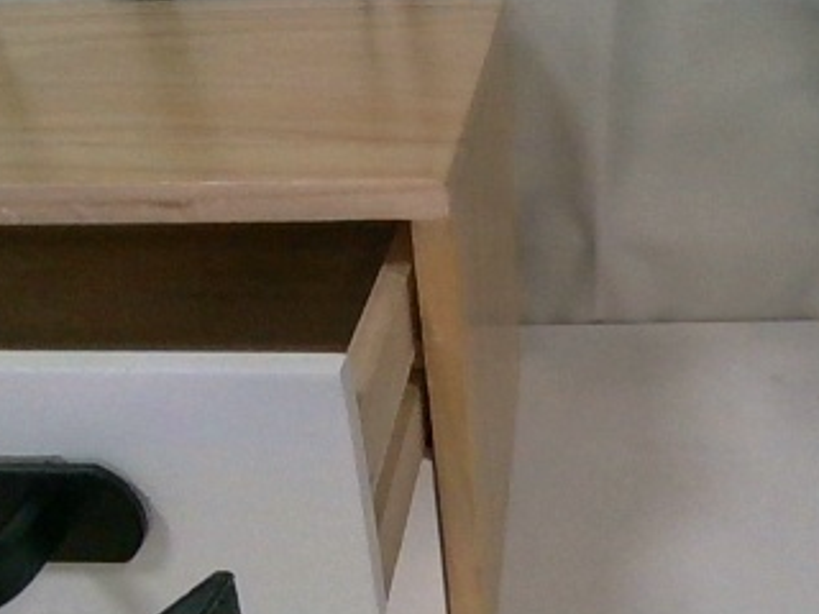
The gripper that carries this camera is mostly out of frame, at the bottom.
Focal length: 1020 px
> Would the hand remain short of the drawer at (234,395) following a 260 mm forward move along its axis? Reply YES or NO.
NO
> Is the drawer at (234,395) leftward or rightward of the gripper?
left
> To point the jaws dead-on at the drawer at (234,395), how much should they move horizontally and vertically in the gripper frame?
left by 79 mm and down by 48 mm
